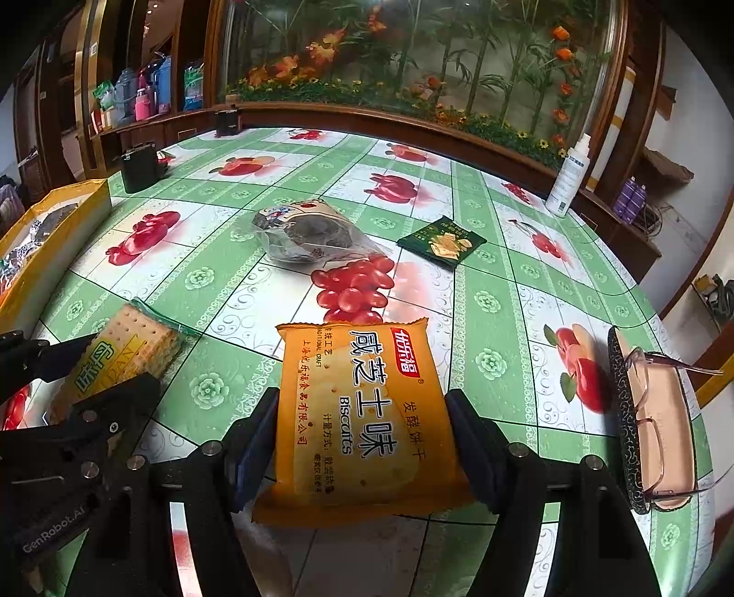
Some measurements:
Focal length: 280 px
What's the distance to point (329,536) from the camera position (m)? About 0.09 meters.
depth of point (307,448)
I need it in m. About 0.09 meters.
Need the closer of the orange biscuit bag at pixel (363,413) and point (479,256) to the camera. The orange biscuit bag at pixel (363,413).
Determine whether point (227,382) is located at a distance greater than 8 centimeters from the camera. Yes.
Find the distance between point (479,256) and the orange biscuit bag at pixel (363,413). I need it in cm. About 21 centimeters.
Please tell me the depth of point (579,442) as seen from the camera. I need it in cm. About 13 centimeters.
